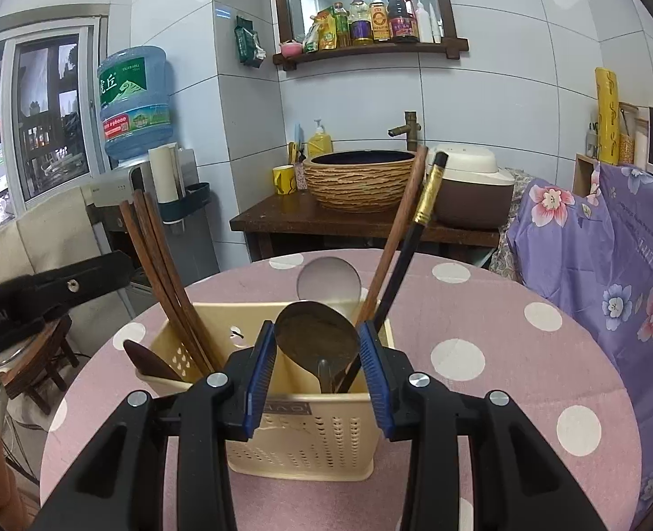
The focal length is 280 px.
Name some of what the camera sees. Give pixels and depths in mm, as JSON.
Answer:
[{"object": "brown chopstick", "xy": [396, 238], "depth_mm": 157}, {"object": "dark spoon", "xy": [316, 343], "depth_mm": 122}, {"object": "cream holder", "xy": [300, 421], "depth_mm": 123}, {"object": "pink dotted desk", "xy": [519, 372], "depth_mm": 252}]

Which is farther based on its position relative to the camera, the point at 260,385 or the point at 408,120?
the point at 408,120

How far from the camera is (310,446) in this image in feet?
0.47

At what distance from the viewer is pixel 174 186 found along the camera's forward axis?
2.231ft

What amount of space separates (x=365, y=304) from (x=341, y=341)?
35mm

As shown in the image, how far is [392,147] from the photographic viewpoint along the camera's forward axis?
0.99m

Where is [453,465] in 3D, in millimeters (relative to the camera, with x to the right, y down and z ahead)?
(29, 46, 46)

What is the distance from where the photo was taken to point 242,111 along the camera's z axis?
815 mm

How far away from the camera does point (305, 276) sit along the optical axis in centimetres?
15.2

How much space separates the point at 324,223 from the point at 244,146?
0.43 meters

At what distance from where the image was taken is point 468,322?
0.34 m

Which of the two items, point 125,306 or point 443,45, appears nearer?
point 443,45

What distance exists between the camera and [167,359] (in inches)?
5.98

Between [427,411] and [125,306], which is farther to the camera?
[125,306]

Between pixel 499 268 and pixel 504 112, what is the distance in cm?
65.0

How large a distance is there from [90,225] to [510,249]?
135.2cm

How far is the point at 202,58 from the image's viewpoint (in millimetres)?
639

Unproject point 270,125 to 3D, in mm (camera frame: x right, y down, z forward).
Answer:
(-223, -558, 985)
